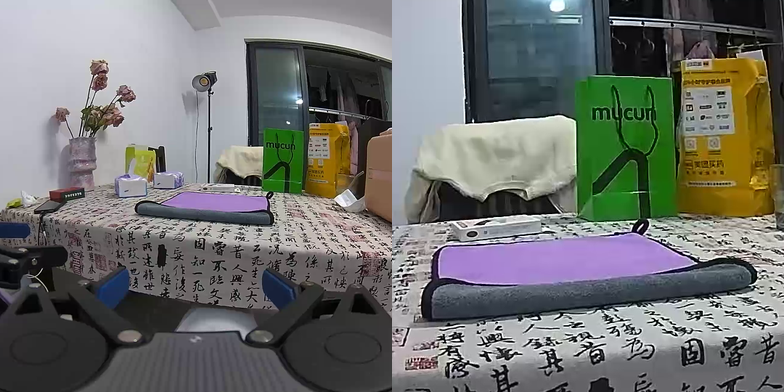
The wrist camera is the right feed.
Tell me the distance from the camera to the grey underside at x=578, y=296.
The camera is 449 mm from the grey underside at x=578, y=296.
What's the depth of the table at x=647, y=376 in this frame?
The table at x=647, y=376 sits about 348 mm away.
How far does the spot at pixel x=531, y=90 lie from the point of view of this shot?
The camera is 2555 mm from the spot at pixel x=531, y=90.
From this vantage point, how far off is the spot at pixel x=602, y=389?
Maybe 341 mm.
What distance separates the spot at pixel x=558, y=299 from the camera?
Close to 444 mm.
